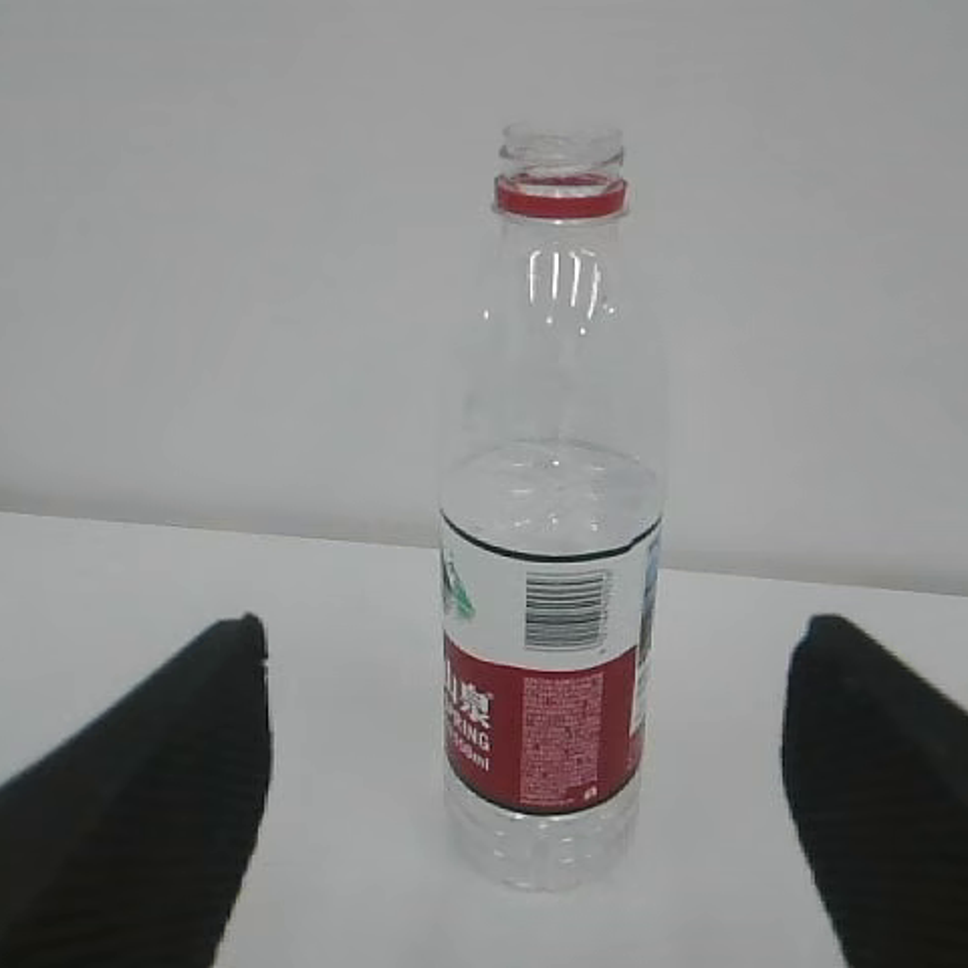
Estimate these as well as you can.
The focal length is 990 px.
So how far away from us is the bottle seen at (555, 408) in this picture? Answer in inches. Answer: Approximately 9.6 in.
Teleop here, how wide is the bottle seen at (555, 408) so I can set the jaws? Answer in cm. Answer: Approximately 5.8 cm.
